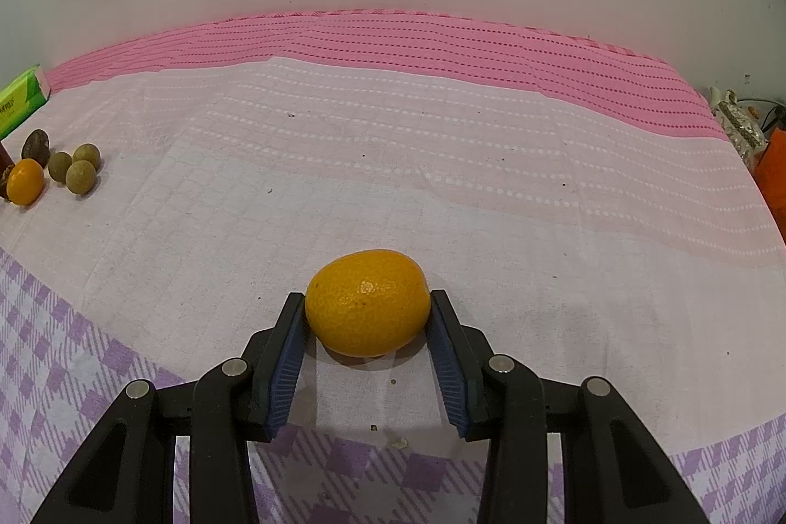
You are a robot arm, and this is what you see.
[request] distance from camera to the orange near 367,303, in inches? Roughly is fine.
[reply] 4in
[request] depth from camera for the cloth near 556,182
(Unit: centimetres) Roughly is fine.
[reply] 17cm
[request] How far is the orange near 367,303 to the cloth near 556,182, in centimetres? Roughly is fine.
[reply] 13cm
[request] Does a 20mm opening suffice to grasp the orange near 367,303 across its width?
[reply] Nope
